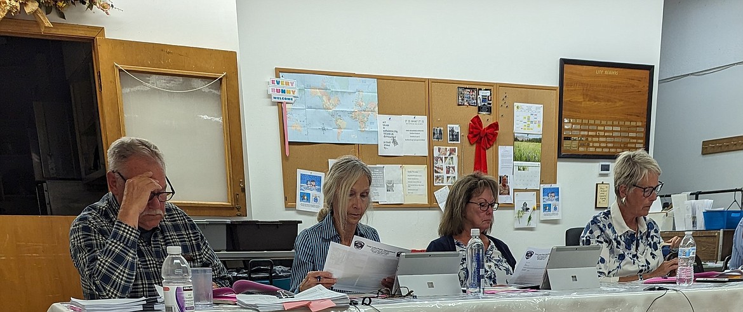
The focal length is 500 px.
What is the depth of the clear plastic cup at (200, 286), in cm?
147.3
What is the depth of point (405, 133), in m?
3.50
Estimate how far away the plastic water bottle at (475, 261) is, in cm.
178.4
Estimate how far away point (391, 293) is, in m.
1.61
